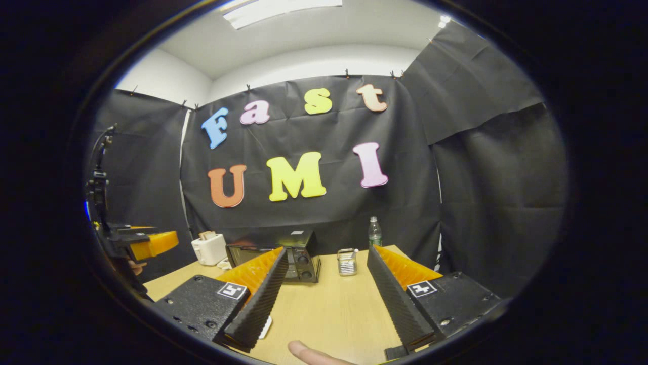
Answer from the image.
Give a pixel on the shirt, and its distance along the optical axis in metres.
not in frame
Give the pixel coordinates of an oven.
(298, 261)
